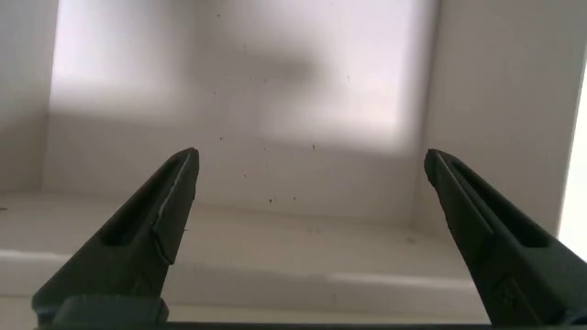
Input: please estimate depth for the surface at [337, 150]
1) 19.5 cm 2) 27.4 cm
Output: 2)
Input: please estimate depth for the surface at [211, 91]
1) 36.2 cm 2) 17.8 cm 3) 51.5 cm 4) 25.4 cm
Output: 4)
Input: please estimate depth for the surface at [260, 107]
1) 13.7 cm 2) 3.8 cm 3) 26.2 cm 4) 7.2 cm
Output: 3)
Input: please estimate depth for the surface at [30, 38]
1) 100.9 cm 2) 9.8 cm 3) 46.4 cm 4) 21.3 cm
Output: 4)
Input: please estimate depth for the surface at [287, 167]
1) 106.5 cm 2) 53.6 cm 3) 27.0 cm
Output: 3)
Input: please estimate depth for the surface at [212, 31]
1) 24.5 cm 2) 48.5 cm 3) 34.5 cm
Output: 1)
